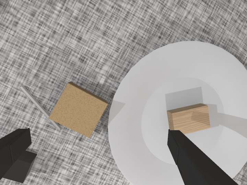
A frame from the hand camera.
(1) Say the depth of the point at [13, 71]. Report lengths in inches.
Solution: Around 10.4 in.
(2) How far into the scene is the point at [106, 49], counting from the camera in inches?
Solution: Around 11.2 in.
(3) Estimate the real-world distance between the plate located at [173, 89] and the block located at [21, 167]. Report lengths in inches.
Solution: Around 9.9 in.
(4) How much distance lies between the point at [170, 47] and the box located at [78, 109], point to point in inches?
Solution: Around 6.4 in.
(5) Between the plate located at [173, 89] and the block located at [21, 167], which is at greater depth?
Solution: The plate.
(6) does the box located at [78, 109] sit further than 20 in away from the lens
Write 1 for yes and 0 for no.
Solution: 0
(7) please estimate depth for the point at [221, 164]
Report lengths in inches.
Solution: Around 12.9 in.
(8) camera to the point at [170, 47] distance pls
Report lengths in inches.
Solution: Around 11.1 in.
